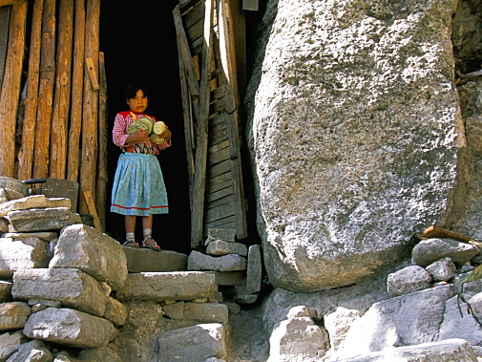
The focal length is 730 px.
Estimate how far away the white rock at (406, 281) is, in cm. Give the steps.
Edges: (386, 288), (431, 276)
Physical size: about 27.9 cm
Size in pixels = sqrt((431 - 386)^2 + (288 - 276)^2) = 47 px
Depth = focal length * physical size / size in pixels = 730 * 27.9 / 47 = 433.3 cm
